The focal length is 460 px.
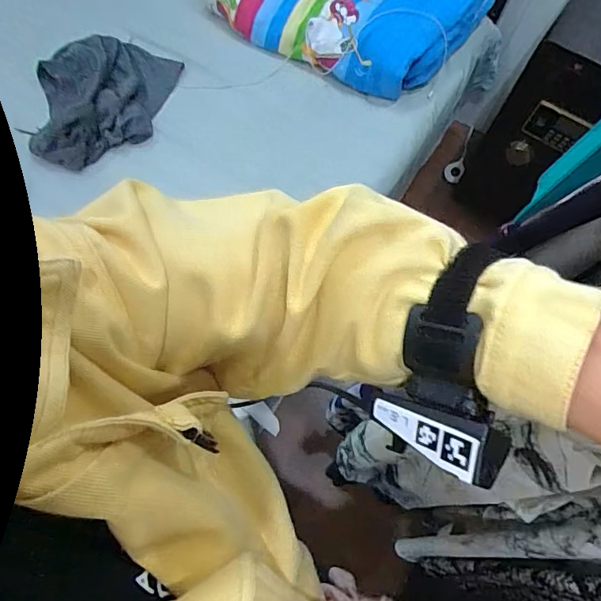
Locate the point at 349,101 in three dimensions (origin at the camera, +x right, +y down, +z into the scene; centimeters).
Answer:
(15.5, -62.3, 144.3)

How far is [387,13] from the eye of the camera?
1.277m

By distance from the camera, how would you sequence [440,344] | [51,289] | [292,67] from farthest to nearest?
[292,67]
[440,344]
[51,289]

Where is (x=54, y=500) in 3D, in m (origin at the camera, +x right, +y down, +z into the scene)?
(-0.096, 0.078, 0.179)

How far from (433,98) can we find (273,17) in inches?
21.07

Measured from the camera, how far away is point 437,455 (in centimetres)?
23.8

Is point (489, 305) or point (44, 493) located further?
point (489, 305)

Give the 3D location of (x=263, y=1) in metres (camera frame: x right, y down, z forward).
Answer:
(-0.109, -0.891, 1.372)

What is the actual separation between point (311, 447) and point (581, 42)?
140.9 centimetres

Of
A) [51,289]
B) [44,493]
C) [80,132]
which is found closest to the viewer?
[44,493]

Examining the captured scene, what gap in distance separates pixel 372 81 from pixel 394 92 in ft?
0.243

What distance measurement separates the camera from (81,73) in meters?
1.349

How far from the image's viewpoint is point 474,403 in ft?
0.764

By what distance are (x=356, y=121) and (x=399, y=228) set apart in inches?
53.32

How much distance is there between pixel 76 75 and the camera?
4.425ft

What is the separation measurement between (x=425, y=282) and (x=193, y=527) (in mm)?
174

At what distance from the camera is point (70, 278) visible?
0.676 ft

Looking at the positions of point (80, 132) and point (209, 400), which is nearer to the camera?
point (209, 400)

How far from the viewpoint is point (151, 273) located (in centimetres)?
24.4

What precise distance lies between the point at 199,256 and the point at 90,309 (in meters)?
0.064

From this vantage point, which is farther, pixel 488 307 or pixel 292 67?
pixel 292 67

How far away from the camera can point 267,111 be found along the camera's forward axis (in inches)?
59.43

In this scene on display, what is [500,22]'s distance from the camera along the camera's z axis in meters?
1.600
